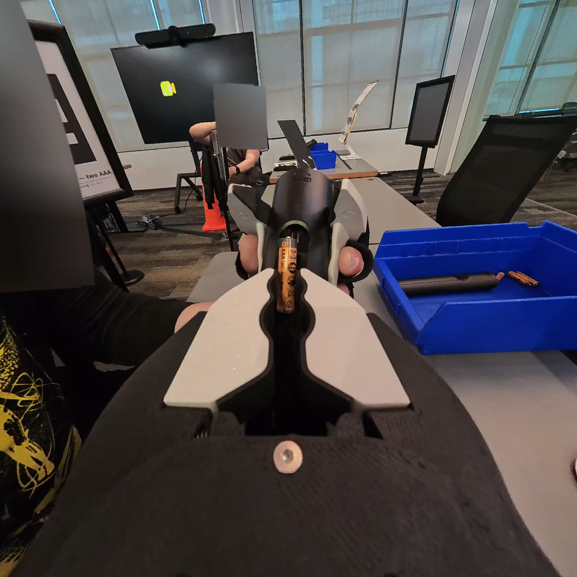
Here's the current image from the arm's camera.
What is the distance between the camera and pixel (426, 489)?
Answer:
approx. 0.05 m
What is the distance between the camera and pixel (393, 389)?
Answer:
approx. 0.07 m
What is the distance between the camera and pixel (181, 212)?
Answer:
approx. 3.75 m
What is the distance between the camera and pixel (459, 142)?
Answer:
approx. 4.24 m
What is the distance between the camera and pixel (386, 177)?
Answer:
approx. 4.65 m
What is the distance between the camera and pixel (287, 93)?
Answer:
approx. 4.15 m
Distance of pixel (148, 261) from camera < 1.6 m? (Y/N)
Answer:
N
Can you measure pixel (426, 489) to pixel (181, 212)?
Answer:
approx. 4.25 m
